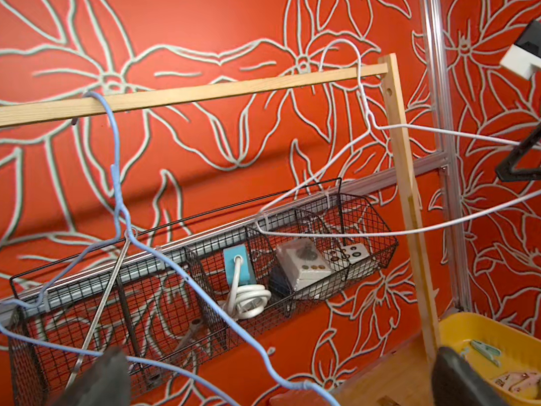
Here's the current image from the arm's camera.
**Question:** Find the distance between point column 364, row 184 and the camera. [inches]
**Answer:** Approx. 29 inches

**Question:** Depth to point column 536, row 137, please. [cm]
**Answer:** Approx. 33 centimeters

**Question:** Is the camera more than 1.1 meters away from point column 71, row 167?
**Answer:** No

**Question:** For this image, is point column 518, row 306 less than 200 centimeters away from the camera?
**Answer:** Yes

